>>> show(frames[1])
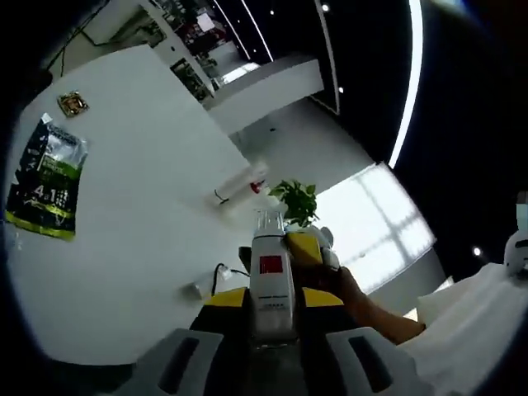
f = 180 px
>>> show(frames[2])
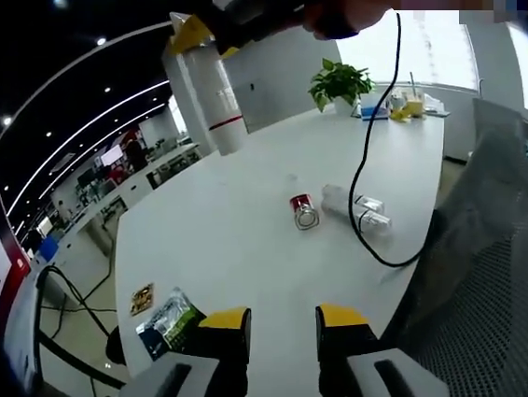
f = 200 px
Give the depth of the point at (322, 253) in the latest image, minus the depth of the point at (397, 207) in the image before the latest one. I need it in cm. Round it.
-207 centimetres
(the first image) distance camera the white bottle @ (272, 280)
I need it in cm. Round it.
10 centimetres
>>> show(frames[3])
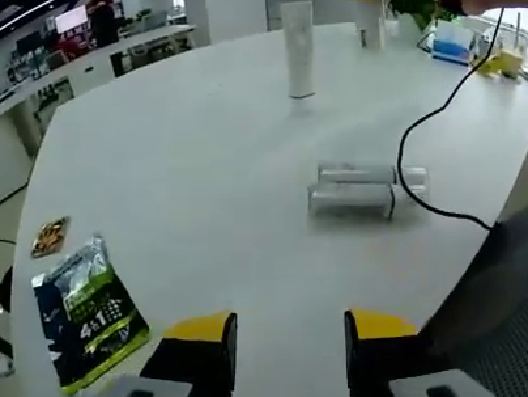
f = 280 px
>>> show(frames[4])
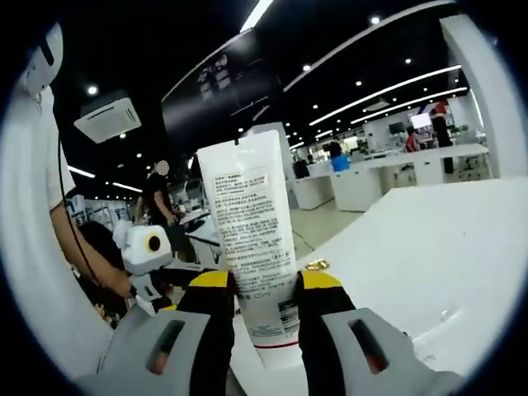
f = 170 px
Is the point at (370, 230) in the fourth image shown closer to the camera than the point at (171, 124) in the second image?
yes
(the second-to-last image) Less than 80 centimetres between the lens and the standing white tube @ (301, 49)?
yes
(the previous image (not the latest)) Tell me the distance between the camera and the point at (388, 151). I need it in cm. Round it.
34 centimetres
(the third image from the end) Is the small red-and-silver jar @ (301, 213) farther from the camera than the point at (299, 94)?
no
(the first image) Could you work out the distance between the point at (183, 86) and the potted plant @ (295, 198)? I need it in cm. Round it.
107 centimetres
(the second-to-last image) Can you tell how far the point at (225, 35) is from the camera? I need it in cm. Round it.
261 centimetres
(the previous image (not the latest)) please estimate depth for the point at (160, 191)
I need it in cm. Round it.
33 centimetres
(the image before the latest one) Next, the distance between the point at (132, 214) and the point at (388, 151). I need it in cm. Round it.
34 centimetres
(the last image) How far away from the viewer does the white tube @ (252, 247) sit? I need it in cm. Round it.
10 centimetres
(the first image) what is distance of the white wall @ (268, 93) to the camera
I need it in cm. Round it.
255 centimetres
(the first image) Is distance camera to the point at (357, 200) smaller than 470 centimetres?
yes
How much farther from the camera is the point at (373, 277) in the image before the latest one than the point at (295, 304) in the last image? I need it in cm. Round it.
12 centimetres
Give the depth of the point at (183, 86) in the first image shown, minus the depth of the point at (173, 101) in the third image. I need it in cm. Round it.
18 centimetres
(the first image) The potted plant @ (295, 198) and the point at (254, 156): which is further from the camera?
the point at (254, 156)
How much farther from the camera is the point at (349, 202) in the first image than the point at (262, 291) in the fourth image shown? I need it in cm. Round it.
254 centimetres
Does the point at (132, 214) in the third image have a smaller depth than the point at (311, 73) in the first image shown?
yes
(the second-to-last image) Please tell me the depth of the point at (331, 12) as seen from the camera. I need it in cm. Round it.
257 centimetres
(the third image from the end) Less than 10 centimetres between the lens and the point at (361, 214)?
no
